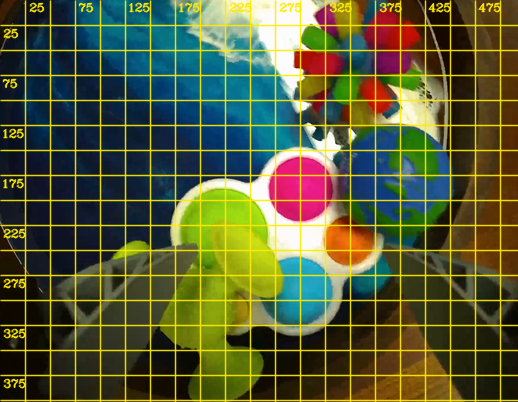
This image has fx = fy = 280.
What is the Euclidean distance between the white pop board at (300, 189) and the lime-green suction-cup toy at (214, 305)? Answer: 8.7 centimeters.
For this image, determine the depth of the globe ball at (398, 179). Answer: 12.6 centimeters.
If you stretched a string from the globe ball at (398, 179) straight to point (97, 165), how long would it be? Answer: 20.8 centimeters.
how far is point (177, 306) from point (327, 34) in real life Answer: 16.6 centimeters.
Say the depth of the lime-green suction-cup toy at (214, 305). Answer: 15.5 centimeters.
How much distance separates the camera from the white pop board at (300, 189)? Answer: 18.5 centimeters.
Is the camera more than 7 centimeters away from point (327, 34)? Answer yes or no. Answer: Yes.
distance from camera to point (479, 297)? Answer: 6.9 centimeters.
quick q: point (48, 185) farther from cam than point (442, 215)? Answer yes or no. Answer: Yes.
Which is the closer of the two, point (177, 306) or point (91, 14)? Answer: Point (177, 306).
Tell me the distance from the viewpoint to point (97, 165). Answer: 21.2 centimeters.
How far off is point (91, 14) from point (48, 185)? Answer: 14.5 centimeters.
